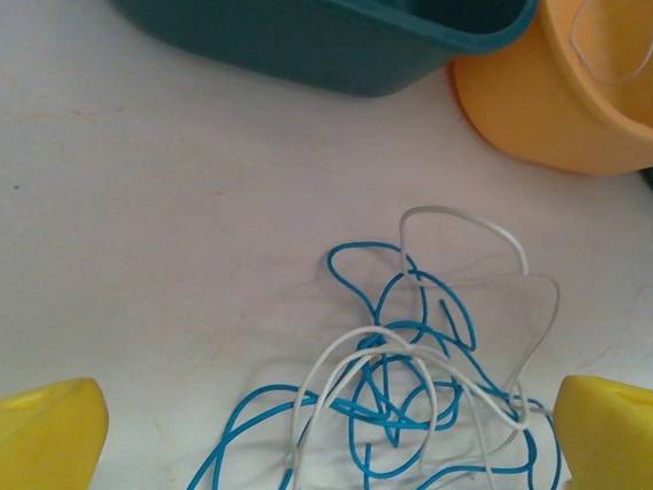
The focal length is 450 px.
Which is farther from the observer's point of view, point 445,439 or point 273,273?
point 445,439

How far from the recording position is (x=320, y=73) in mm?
165

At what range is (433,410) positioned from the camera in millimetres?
179

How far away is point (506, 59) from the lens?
0.623 feet

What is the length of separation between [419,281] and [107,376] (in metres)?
0.126

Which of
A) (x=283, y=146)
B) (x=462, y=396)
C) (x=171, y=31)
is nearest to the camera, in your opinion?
(x=171, y=31)

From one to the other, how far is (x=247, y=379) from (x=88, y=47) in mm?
124

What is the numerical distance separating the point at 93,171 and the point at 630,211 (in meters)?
0.310

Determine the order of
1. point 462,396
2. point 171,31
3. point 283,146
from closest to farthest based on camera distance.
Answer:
point 171,31, point 283,146, point 462,396

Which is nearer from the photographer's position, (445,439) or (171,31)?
(171,31)

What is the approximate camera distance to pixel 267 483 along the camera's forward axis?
15.2cm

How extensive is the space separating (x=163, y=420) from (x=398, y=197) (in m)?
0.128

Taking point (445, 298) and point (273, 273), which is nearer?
point (273, 273)

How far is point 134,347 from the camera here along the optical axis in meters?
0.139

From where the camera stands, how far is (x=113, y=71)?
149 millimetres

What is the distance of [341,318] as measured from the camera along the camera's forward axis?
176 millimetres

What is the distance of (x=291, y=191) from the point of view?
17.5 cm

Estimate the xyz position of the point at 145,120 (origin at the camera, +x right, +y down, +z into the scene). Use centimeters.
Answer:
(-6.2, -4.3, 15.2)

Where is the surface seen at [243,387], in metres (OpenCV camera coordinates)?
(-0.028, 0.048, 0.153)

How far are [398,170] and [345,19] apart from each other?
0.086 metres

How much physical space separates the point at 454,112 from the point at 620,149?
77 mm

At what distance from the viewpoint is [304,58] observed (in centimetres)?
15.4

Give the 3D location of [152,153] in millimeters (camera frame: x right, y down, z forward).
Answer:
(-59, -31, 151)
